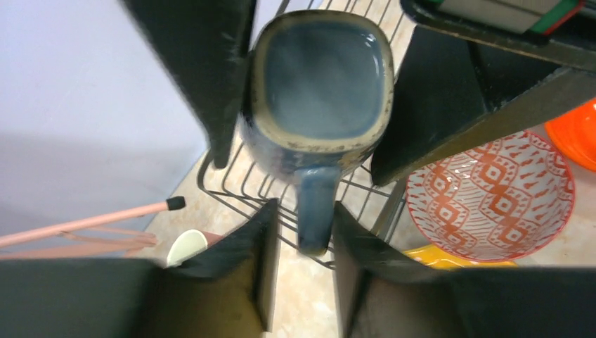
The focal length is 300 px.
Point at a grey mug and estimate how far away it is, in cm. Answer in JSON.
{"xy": [320, 77], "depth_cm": 8.8}
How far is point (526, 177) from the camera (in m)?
0.259
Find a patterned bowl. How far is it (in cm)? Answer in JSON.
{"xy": [492, 197], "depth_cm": 27.8}
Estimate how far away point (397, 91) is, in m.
0.120
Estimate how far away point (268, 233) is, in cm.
10.3
